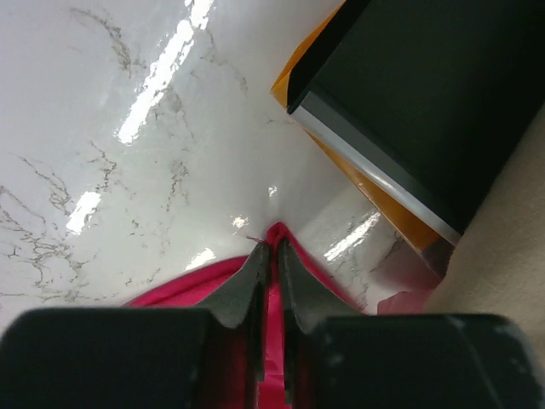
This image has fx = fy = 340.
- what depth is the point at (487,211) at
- 8 cm.
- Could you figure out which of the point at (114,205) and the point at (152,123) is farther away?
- The point at (114,205).
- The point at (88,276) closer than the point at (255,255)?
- No.
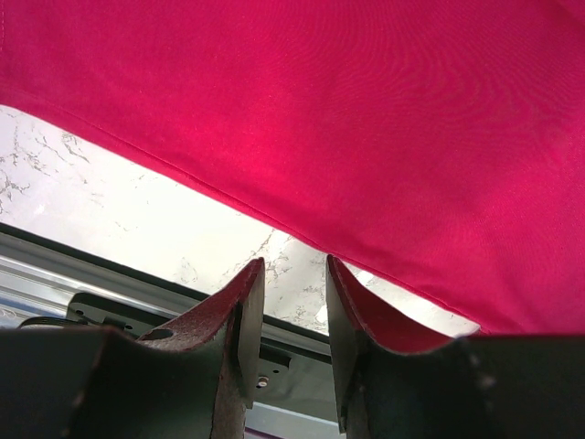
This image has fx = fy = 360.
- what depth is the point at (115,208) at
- 23 cm.
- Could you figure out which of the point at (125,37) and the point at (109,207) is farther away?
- The point at (109,207).
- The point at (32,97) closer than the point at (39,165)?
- Yes.
